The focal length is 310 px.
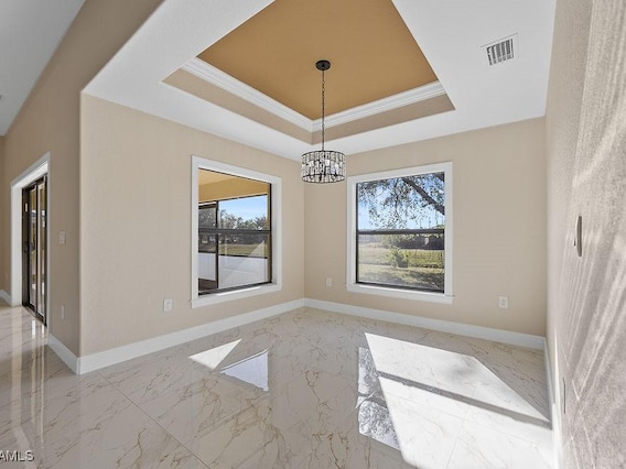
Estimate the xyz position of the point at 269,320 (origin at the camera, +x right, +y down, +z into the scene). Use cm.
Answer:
(-61, 121, 428)

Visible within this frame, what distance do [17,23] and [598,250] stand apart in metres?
4.38

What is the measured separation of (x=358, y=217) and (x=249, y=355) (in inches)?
102

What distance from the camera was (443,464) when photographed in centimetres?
164

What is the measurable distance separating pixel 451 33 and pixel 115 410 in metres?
3.40

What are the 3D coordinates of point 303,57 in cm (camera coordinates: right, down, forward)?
(-9, -159, 276)

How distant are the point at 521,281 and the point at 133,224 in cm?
410

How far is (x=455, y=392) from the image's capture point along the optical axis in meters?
2.38

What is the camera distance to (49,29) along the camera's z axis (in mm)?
2848

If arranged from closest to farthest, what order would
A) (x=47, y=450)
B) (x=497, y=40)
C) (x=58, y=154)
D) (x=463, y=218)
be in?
(x=47, y=450) < (x=497, y=40) < (x=58, y=154) < (x=463, y=218)

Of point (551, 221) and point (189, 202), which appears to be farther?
point (189, 202)

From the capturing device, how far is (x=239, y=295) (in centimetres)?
411

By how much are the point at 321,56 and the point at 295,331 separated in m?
3.01

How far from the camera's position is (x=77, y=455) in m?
1.68

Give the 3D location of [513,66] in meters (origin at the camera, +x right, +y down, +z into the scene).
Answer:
(1.53, -1.29, 2.37)

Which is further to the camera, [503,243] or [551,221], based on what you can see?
[503,243]

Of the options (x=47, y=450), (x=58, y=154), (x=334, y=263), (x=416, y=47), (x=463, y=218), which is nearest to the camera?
(x=47, y=450)

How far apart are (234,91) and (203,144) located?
2.62 ft

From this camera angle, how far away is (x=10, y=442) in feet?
5.83

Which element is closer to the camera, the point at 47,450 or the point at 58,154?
the point at 47,450

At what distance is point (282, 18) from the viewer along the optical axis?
2281mm

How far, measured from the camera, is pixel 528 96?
282 cm

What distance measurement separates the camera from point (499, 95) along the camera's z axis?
2811 mm
